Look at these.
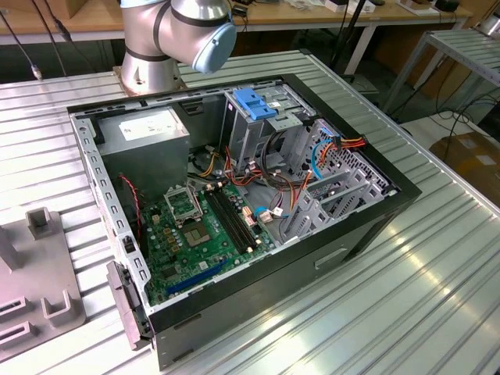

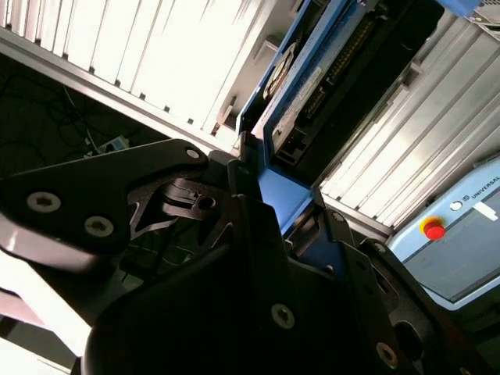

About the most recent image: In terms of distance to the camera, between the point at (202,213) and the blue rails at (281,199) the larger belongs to the blue rails at (281,199).
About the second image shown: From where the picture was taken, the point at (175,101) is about 46.3 cm away.
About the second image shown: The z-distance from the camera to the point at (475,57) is 40.3 cm.
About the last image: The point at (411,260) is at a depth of 54.4 cm.
